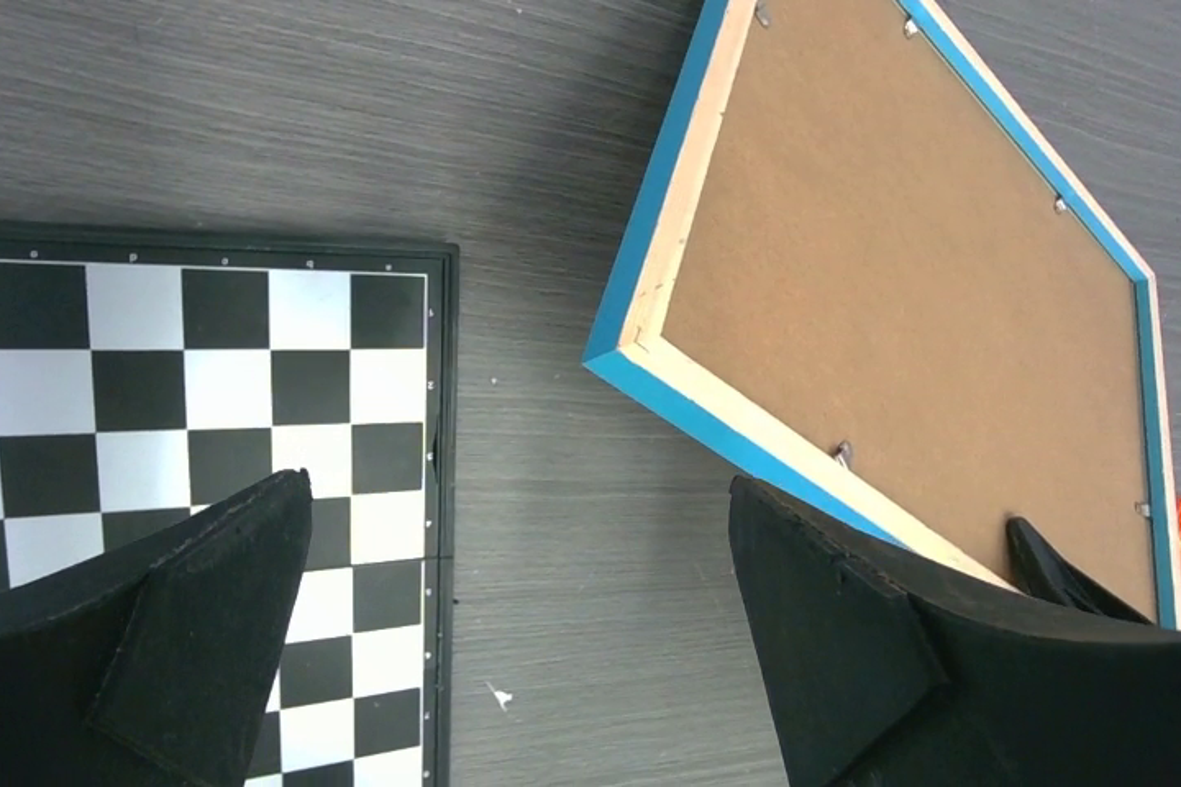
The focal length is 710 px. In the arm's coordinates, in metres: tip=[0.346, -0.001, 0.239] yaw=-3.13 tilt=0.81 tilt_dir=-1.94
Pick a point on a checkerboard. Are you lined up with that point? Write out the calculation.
Checkerboard: pixel (82, 384)
Going straight down, the gripper lands at: (370, 382)
Offset right in the picture: about -0.120 m
Offset up in the picture: about 0.004 m
Picture right, in the arm's axes = (cos(yaw), sin(yaw)) = (cos(-3.13), sin(-3.13)) = (-1.000, -0.012)
Picture up, in the arm's axes = (-sin(yaw), cos(yaw)) = (0.012, -1.000)
Move = offset right * picture right + offset up * picture up = -0.120 * (-1.000, -0.012) + 0.004 * (0.012, -1.000) = (0.120, -0.003) m
New position = tip + move = (0.346, -0.001) + (0.120, -0.003) = (0.466, -0.004) m
Length of the move = sqrt(0.120^2 + (-0.003)^2) = 0.120 m
Lined up (within 0.02 m)? 0.120 >= 0.02, so no
